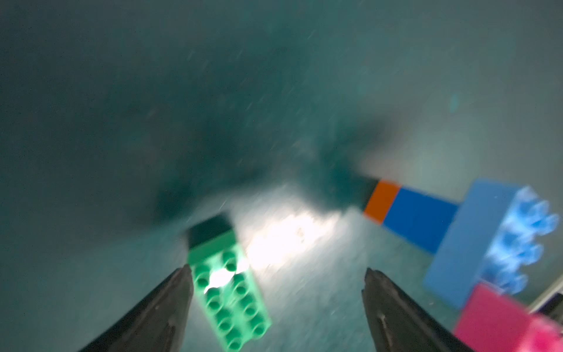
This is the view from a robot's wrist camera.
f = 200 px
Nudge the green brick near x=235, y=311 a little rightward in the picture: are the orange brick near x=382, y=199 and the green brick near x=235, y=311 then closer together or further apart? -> closer together
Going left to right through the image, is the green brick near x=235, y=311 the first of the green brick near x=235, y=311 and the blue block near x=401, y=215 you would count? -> yes
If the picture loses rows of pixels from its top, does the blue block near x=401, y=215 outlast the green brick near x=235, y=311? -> no
